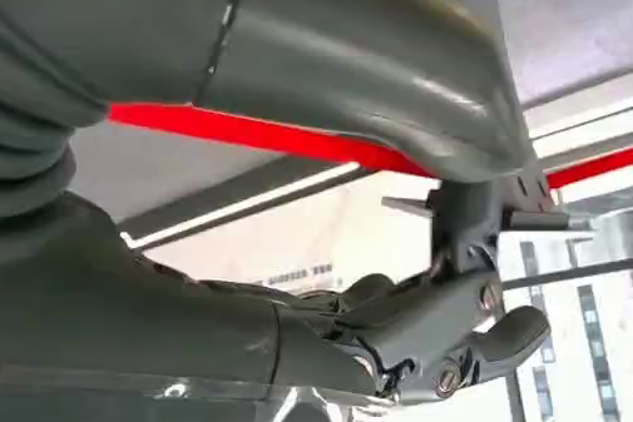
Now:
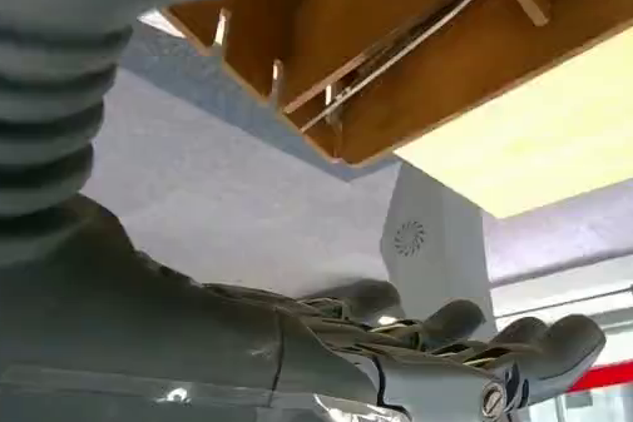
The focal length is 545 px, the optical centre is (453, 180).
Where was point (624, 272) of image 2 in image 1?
[631, 89]
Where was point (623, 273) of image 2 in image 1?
[629, 91]
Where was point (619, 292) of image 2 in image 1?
[627, 110]
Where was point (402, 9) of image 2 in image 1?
out of view
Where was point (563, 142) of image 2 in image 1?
out of view
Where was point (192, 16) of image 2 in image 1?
out of view
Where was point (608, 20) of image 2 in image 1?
out of view
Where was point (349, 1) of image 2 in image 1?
out of view
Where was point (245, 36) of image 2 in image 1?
out of view
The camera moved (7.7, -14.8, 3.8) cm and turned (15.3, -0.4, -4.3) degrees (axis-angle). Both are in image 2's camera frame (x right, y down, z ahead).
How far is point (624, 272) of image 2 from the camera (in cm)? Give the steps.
Match in image 1: (631, 89)
Lens distortion: small
Without the rotation = (631, 89) rotated by (-15.3, 0.4, 4.3) degrees = (635, 249)
Disparity in y = 249 - 272 = -23 px
Pixels from centre = 249 - 180 = 69 px
Depth = (focal length · move down - pixels from centre · move ahead) / disparity = (545 · (-14.8) - 69 · 3.8) / (-23) = (-8066 - 262.2) / (-23) = -8328.2 / (-23) = 362.1 cm
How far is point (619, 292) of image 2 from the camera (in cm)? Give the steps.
Match in image 1: (627, 110)
Lens distortion: small
Without the rotation = (627, 110) rotated by (-15.3, 0.4, 4.3) degrees = (631, 270)
Disparity in y = 270 - 292 = -22 px
Pixels from centre = 270 - 180 = 90 px
Depth = (focal length · move down - pixels from centre · move ahead) / disparity = (545 · (-14.8) - 90 · 3.8) / (-22) = (-8066 - 342) / (-22) = -8408 / (-22) = 382.2 cm
